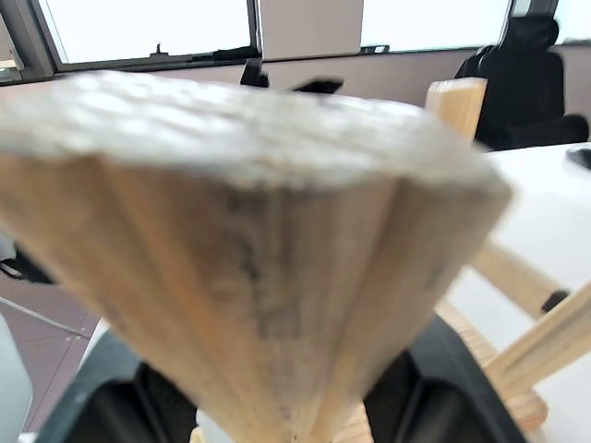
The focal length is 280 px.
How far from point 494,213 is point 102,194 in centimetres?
5.5

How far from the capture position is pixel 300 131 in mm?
45

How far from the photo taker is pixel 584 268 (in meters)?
0.36

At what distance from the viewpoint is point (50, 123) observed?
0.127 feet

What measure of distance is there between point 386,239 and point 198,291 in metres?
0.03

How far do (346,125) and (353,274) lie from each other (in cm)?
2.5

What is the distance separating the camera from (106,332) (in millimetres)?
61

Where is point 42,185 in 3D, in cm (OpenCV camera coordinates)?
(-3.2, -0.7, 3.6)

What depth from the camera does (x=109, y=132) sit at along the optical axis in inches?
1.52

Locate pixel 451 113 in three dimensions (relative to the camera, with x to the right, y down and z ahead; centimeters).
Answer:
(11.6, -8.8, 20.0)

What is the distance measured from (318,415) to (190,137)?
0.226 feet

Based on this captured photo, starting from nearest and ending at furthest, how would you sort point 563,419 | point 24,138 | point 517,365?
point 24,138 < point 517,365 < point 563,419

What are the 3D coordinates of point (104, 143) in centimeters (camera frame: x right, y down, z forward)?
(-2.4, -1.2, 3.7)

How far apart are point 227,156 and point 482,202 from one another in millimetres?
36

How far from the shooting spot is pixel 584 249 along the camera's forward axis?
0.39 metres

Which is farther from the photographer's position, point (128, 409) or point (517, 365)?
point (517, 365)

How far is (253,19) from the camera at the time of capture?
125.8 centimetres

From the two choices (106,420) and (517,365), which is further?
(517,365)

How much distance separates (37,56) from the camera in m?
1.16

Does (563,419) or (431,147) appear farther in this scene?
(563,419)

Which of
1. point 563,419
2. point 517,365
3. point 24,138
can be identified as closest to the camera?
point 24,138

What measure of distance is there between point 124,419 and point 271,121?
63 millimetres

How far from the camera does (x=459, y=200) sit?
0.04 metres
